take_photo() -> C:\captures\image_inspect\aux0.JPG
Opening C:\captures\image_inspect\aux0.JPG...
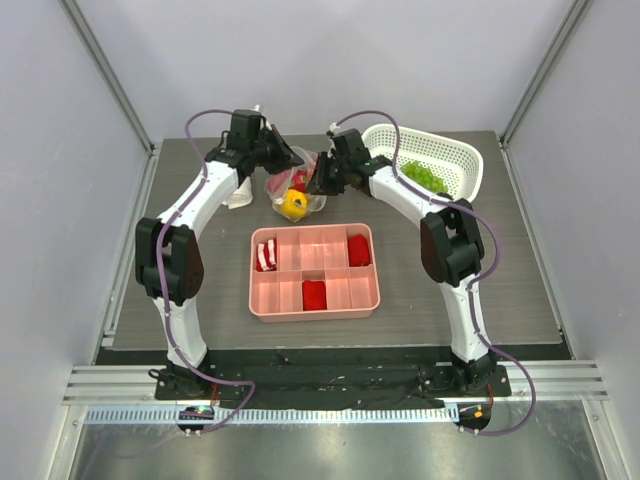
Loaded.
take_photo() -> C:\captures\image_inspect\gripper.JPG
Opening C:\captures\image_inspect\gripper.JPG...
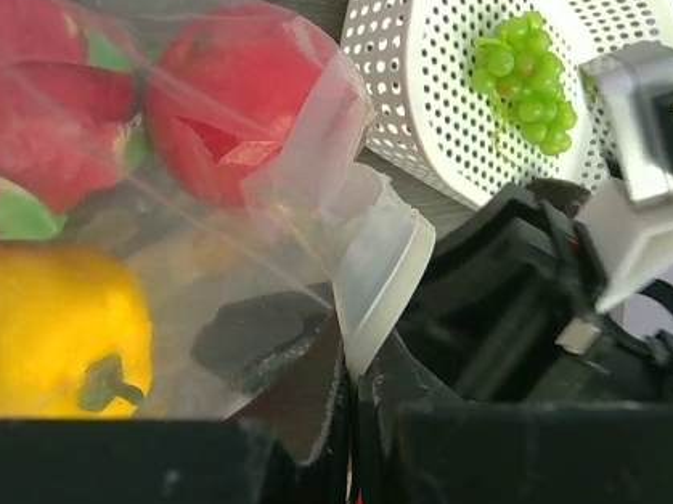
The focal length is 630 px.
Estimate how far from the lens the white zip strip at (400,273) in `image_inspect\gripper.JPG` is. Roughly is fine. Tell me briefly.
13cm or so.
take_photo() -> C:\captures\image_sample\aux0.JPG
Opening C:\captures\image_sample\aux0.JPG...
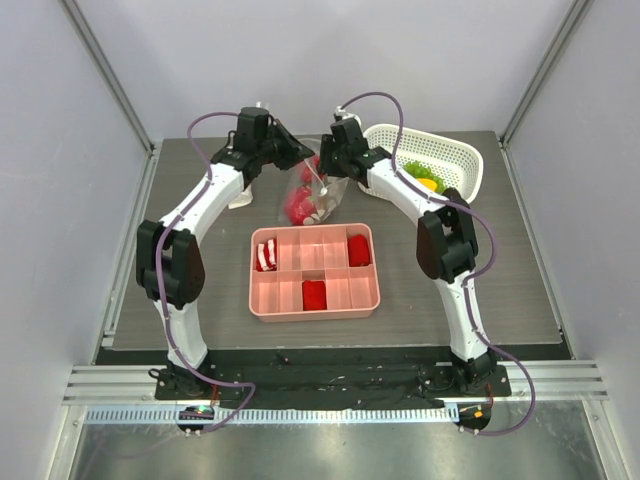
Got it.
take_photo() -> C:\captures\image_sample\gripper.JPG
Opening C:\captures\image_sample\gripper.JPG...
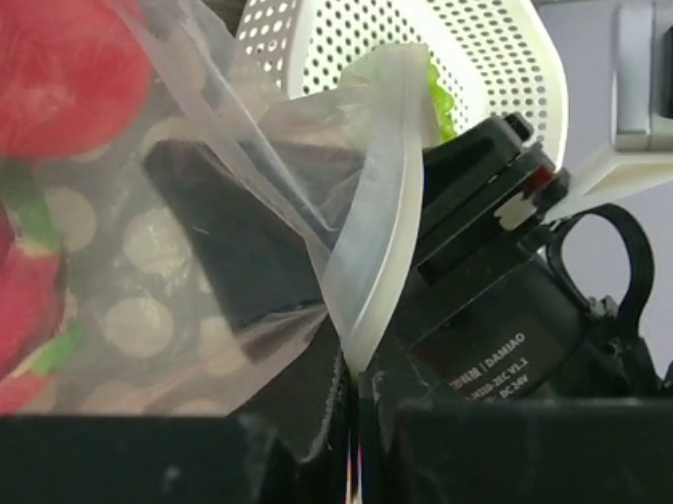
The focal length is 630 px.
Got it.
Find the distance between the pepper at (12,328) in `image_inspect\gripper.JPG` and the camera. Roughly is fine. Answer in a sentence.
The pepper at (12,328) in `image_inspect\gripper.JPG` sits about 20cm away.
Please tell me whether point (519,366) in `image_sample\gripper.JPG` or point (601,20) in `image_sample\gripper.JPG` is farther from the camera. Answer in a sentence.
Point (601,20) in `image_sample\gripper.JPG` is further away.
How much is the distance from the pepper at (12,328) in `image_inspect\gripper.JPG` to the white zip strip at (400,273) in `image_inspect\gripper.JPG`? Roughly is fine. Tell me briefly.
approx 14cm
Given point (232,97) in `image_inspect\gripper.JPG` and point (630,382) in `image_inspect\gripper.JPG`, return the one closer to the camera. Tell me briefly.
Point (630,382) in `image_inspect\gripper.JPG`.
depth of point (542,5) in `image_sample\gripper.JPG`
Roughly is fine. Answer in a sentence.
Point (542,5) in `image_sample\gripper.JPG` sits about 75cm away.
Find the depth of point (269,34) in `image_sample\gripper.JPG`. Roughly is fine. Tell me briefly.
Around 34cm.
